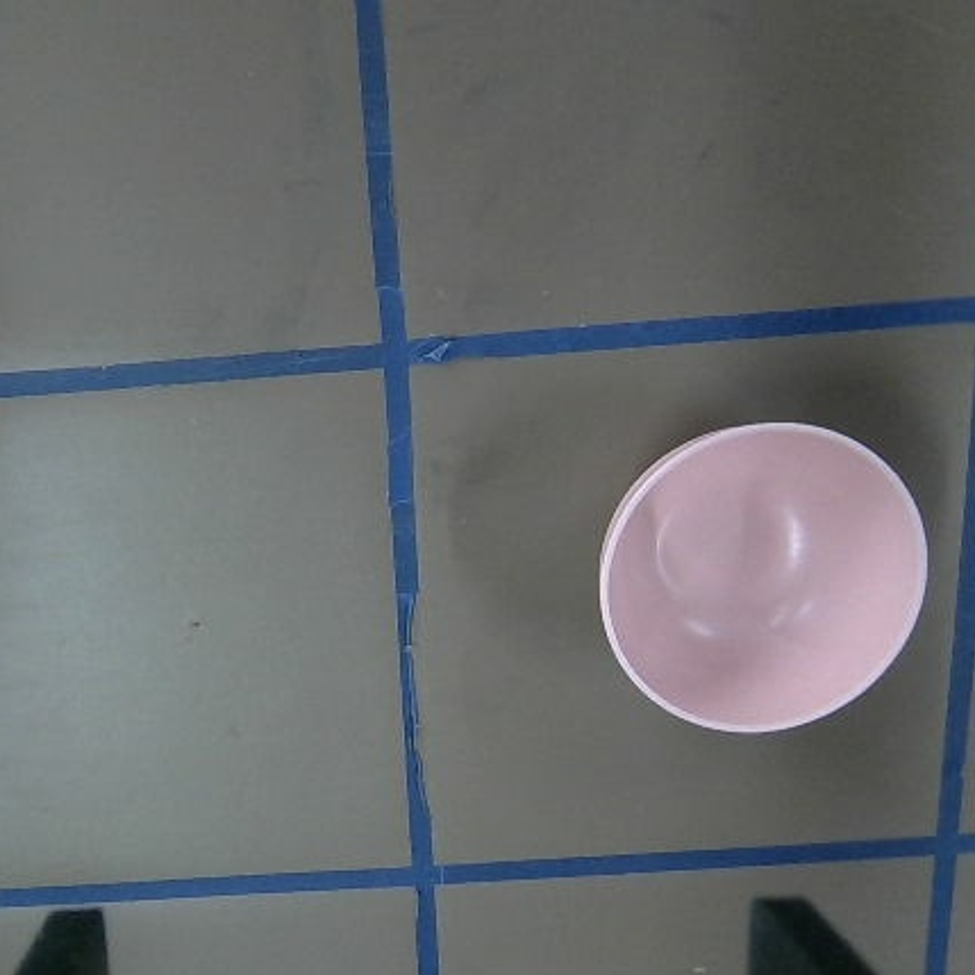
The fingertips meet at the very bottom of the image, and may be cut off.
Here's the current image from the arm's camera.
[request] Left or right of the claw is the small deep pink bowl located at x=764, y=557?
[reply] Right
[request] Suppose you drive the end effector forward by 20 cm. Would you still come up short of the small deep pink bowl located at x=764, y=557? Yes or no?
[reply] Yes
